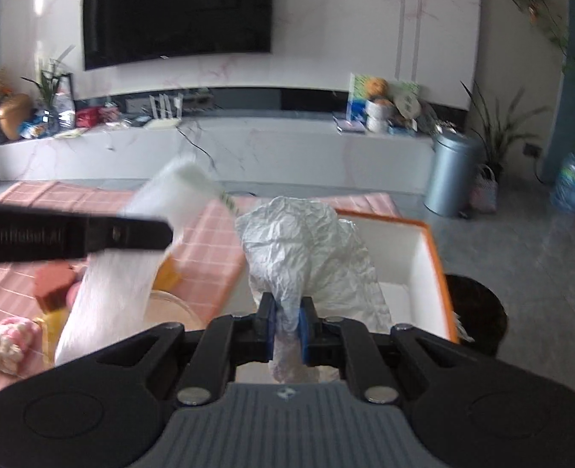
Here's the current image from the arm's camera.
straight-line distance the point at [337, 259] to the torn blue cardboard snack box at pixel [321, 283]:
Not visible.
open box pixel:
[432, 256]
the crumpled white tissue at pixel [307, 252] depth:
13.9 cm.
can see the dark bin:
Yes.
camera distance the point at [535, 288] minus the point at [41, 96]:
-66.1 cm.
